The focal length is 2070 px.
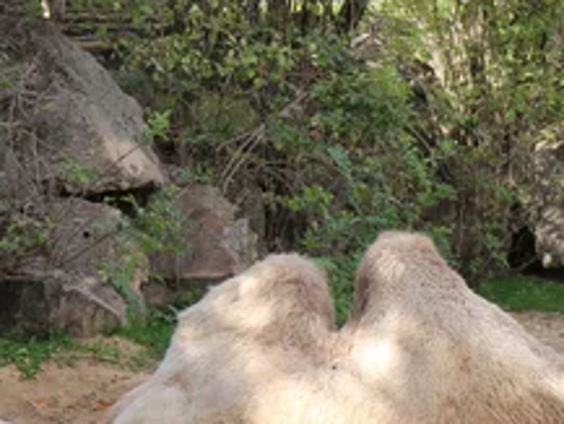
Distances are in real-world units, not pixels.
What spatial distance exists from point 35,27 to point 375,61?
13.8ft

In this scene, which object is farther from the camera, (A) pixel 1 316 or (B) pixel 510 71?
(B) pixel 510 71

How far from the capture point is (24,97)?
13.7 meters

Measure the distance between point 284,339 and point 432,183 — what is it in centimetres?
875

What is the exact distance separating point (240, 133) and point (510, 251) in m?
6.28

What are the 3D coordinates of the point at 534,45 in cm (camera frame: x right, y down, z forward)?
(244, -161, 1997)

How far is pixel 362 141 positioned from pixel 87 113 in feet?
10.1

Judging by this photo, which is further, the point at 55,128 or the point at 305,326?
the point at 55,128

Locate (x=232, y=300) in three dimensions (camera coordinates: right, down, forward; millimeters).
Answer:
(-206, 372, 8792)

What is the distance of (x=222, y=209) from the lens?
611 inches

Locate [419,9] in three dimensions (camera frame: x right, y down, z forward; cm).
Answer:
(128, -188, 1920)

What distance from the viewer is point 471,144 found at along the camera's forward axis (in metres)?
19.9

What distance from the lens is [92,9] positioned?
1414cm

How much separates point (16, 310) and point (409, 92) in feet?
17.8

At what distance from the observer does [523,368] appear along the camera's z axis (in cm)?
837

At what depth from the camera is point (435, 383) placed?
8.22 m

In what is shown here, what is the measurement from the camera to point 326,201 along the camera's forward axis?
15218mm

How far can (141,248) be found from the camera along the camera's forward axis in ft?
45.5

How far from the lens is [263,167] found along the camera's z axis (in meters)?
15.9

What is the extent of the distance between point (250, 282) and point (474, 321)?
99 centimetres

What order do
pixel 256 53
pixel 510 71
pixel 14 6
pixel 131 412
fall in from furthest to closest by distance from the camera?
pixel 510 71 → pixel 256 53 → pixel 14 6 → pixel 131 412

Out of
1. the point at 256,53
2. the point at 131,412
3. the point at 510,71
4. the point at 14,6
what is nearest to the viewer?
the point at 131,412
